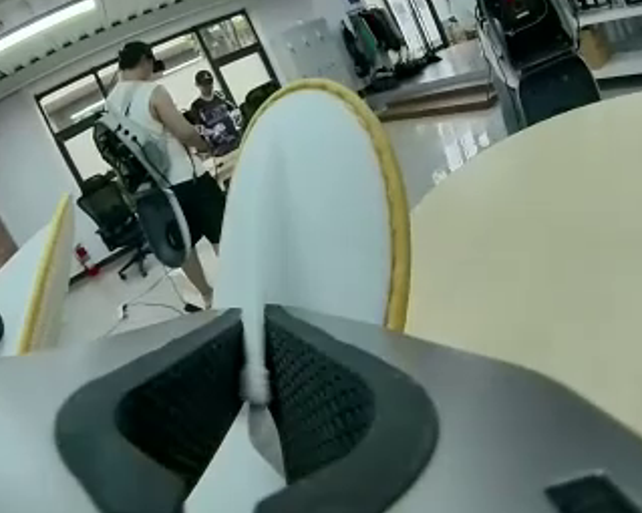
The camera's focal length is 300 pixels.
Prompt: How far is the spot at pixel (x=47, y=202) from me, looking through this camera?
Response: 3.387 metres

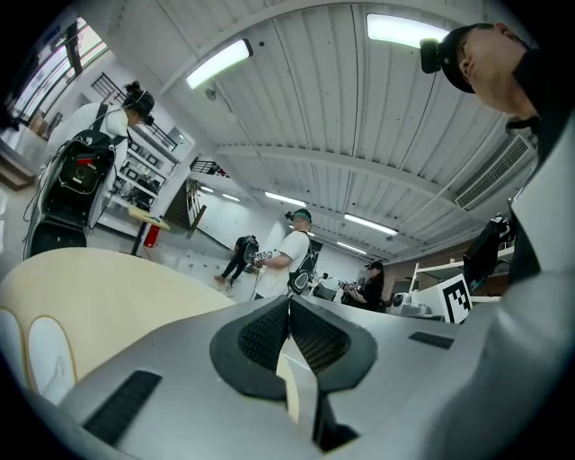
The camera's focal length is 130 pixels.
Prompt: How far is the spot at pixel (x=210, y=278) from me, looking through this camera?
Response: 2.881 metres

